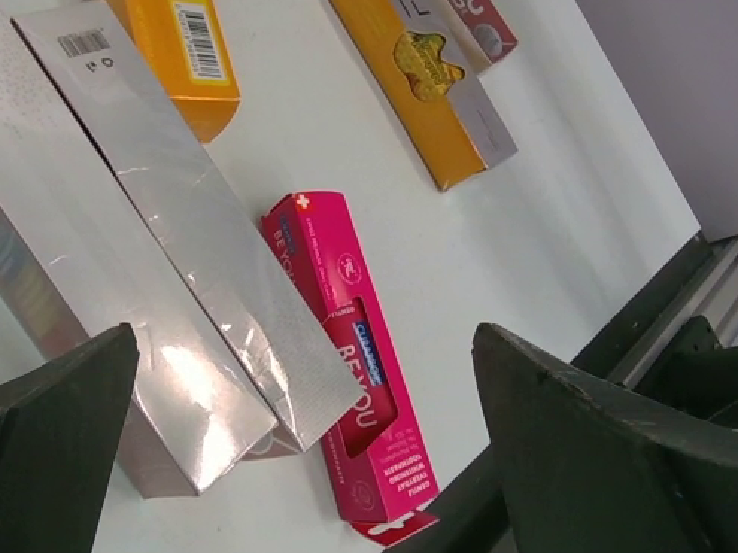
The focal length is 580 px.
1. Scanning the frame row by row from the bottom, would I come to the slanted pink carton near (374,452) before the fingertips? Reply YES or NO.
YES.
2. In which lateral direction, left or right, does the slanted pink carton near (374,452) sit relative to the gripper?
The answer is right.
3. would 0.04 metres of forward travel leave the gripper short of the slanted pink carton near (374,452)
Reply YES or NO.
NO
